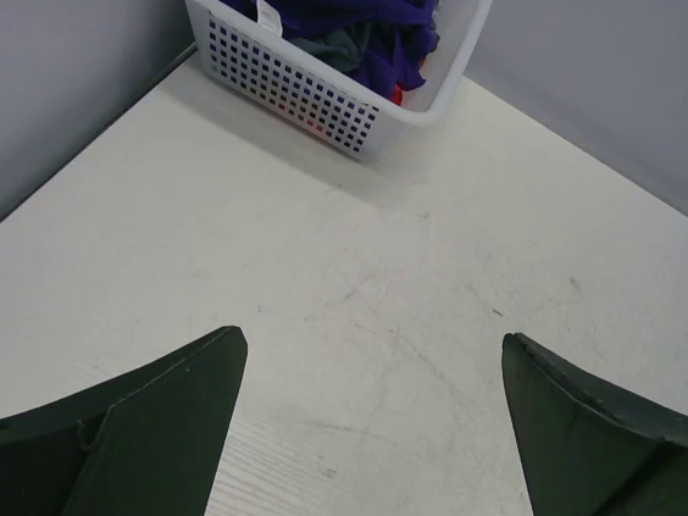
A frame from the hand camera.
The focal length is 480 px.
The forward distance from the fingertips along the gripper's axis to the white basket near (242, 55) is 0.343 meters.
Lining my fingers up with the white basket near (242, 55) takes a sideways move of 0.130 meters left.
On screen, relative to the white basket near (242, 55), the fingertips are lower.
